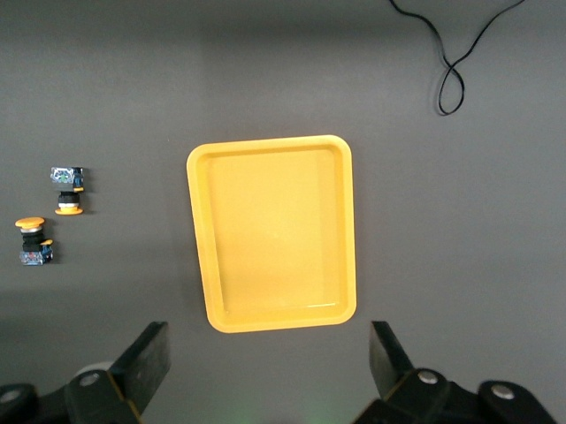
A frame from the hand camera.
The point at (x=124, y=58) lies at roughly 54.3 centimeters from the camera.
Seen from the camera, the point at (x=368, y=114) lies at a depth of 56.9 centimeters.
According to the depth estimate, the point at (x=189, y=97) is 55.7 centimeters from the camera.
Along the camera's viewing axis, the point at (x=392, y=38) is 54.5 centimeters out.
